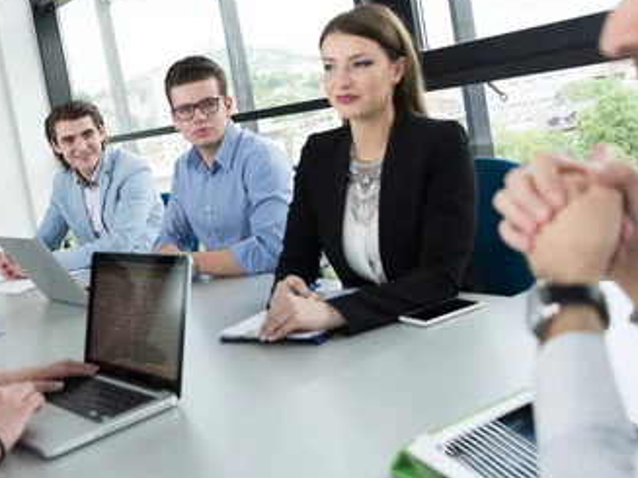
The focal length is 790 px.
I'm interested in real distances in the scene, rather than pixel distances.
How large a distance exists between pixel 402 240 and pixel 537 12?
48.2 inches

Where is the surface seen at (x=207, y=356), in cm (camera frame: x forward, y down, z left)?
(170, 25, 24)

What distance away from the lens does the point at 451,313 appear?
69.2 inches

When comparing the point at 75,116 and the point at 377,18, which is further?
the point at 75,116

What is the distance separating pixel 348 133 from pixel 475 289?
0.56 meters

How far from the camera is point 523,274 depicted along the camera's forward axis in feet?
7.26

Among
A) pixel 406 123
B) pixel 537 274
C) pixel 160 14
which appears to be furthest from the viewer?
pixel 160 14

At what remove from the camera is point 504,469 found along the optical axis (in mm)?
1019

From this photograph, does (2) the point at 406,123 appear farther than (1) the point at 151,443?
Yes

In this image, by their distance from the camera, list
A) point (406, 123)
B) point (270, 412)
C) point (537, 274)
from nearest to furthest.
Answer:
point (537, 274) → point (270, 412) → point (406, 123)

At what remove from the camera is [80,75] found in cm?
632

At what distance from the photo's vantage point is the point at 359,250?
7.34 feet

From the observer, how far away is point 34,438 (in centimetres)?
131

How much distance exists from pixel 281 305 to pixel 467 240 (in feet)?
1.75

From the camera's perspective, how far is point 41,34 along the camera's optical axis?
635cm

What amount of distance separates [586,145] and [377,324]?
1574 mm

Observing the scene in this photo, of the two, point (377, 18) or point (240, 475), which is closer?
point (240, 475)

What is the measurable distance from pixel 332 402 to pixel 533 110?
1.99 metres

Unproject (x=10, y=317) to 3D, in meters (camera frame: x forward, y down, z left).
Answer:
(2.35, 0.24, 0.94)

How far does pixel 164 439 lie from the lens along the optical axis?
129 cm

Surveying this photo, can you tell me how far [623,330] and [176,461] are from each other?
0.84 m

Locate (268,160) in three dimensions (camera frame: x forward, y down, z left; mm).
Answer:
(2904, -288, 188)

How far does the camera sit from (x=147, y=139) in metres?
5.80
